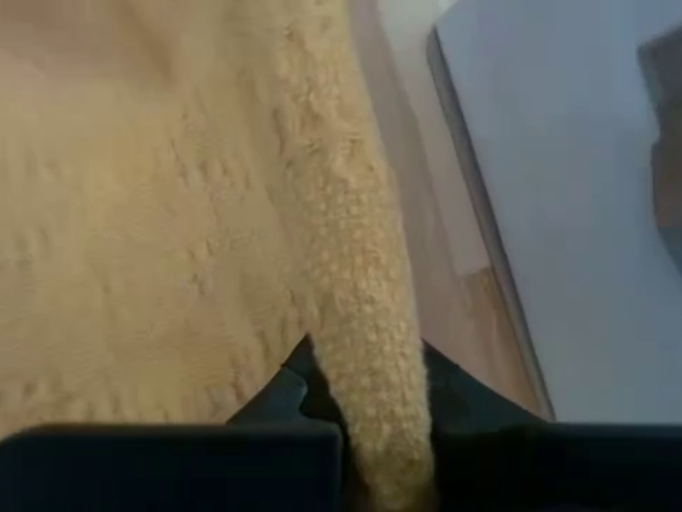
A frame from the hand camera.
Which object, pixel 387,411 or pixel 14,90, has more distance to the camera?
pixel 14,90
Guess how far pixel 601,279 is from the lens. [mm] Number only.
199
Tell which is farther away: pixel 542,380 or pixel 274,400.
pixel 542,380
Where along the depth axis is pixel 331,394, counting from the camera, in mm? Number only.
66
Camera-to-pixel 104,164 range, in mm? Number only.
139
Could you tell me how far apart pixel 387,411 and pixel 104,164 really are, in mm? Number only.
119
